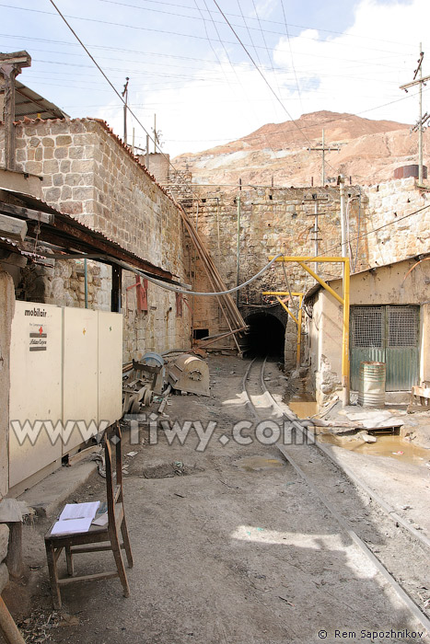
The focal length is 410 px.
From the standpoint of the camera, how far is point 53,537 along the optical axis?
283cm

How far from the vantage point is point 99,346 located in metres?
6.30

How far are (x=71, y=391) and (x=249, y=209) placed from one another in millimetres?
17814

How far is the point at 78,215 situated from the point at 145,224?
164 inches

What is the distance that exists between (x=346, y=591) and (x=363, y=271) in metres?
8.59

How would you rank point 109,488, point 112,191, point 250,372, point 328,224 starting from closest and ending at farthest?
point 109,488 < point 112,191 < point 250,372 < point 328,224

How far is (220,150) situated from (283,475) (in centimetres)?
7529

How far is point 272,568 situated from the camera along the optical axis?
3592mm

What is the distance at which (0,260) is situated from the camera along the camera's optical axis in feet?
10.7

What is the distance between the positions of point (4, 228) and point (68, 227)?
6.20ft

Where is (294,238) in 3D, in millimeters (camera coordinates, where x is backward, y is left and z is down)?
(-21359, -4077, -4290)

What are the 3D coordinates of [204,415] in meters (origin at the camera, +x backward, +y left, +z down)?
(-9.47, 0.23, 2.13)

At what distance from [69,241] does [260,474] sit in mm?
4198

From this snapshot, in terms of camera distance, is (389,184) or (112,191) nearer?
(112,191)

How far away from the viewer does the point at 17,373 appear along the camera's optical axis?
13.5 ft

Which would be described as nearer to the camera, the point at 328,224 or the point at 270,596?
the point at 270,596

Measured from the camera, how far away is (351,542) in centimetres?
406

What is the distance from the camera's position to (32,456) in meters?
4.38

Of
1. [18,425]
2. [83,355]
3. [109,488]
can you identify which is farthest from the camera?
[83,355]

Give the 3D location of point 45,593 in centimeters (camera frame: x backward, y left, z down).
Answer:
(-306, 125, 201)

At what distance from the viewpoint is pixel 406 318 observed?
10891 mm

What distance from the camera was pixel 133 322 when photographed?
11227 mm

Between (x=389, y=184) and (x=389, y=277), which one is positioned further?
(x=389, y=184)
